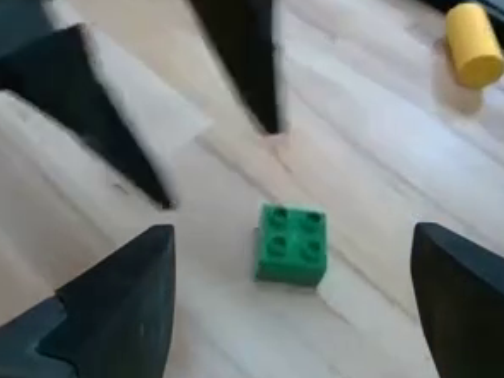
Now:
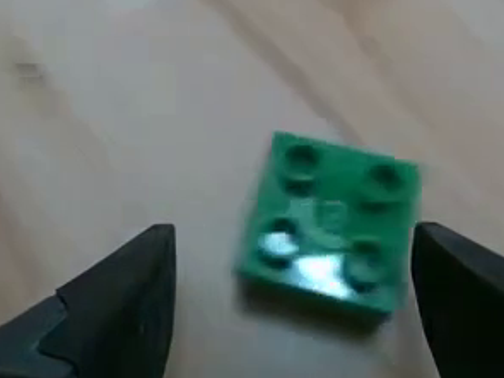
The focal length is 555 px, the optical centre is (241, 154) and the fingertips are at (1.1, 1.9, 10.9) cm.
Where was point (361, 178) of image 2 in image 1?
[304, 218]
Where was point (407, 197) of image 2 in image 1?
[322, 224]
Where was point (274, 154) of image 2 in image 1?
[266, 212]
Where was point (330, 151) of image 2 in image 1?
[290, 210]
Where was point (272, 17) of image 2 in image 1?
[238, 155]
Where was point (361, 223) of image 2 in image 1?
[307, 235]
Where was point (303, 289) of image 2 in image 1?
[292, 266]
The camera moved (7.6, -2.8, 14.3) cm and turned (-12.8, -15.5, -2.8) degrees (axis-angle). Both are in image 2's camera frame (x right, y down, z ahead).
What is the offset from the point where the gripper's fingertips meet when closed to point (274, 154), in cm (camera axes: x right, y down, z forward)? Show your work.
In image 1: (266, 212)
Lens distortion: small
With the camera's turn undone = (266, 212) rotated by (12.8, 15.5, 2.8) degrees = (423, 92)
Parallax in x = 423 - 274 = 149 px
Pixels from centre = 423 - 241 = 182 px
Depth = (focal length * move right - pixels from centre * move ahead) / parallax = (555 * 7.6 - 182 * 14.3) / 149 = (4218 - 2602.6) / 149 = 1615.4 / 149 = 10.8 cm
Right of the camera = (x - centre x) * depth / focal length = (274 - 241) * 10.8 / 555 = 0.6 cm
Down from the camera = (y - centre y) * depth / focal length = (154 - 154) * 10.8 / 555 = 0.0 cm
From the fingertips = (right, down, depth) - fingertips = (0.6, 0.0, 10.8) - (1.1, 1.9, 10.9) = (-0.5, -1.9, -0.1) cm
Between the fingers? maybe
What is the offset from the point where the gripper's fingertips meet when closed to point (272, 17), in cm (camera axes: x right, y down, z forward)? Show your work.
In image 1: (238, 155)
Lens distortion: small
With the camera's turn undone = (238, 155) rotated by (12.8, 15.5, 2.8) degrees = (397, 30)
Parallax in x = 397 - 272 = 125 px
Pixels from centre = 397 - 241 = 156 px
Depth = (focal length * move right - pixels from centre * move ahead) / parallax = (555 * 7.6 - 156 * 14.3) / 125 = (4218 - 2230.8) / 125 = 1987.2 / 125 = 15.9 cm
Right of the camera = (x - centre x) * depth / focal length = (272 - 241) * 15.9 / 555 = 0.9 cm
Down from the camera = (y - centre y) * depth / focal length = (17 - 154) * 15.9 / 555 = -3.9 cm
From the fingertips = (right, down, depth) - fingertips = (0.9, -3.9, 15.9) - (1.1, 1.9, 10.9) = (-0.2, -5.8, 5.0) cm
Between the fingers? no
